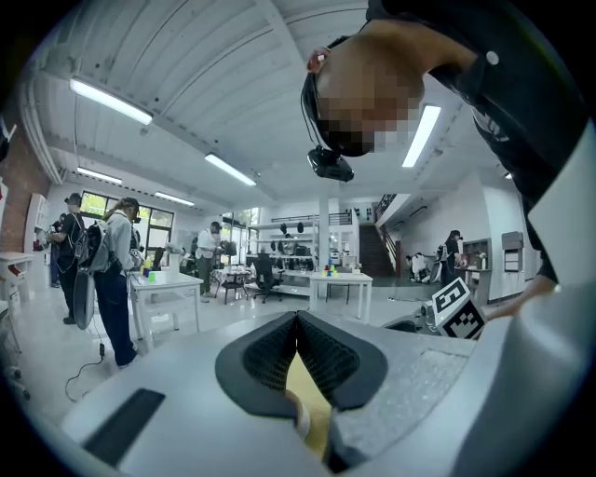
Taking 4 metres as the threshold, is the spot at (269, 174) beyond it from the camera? no
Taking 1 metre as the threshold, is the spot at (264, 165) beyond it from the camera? yes
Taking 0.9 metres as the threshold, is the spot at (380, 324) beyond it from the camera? yes
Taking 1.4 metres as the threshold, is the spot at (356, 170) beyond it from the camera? yes
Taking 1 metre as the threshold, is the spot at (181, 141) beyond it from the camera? yes
